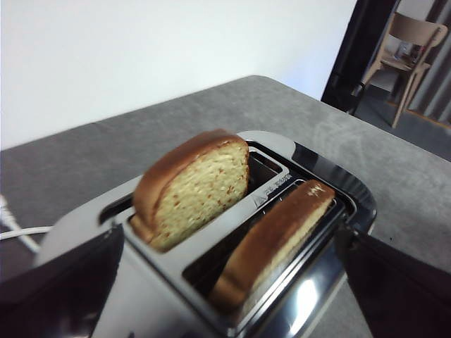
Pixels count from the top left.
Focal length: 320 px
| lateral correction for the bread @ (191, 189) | left |
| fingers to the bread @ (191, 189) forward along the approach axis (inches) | 3.2 |
